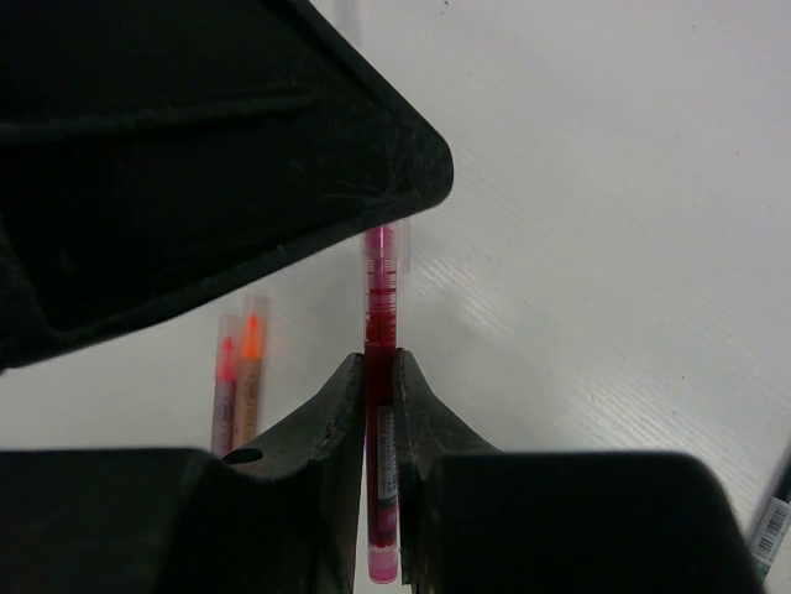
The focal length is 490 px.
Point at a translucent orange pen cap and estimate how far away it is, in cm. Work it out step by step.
Pixel: (256, 306)
Edge pixels: (252, 357), (256, 293)
Span in pixels = sqrt((256 - 252)^2 + (357 - 293)^2) = 64 px
Physical span: about 3.8 cm
Depth = focal length * physical span / span in pixels = 490 * 3.8 / 64 = 29.1 cm
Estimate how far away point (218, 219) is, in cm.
7.6
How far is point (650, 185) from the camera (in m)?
0.26
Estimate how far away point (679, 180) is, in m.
0.26
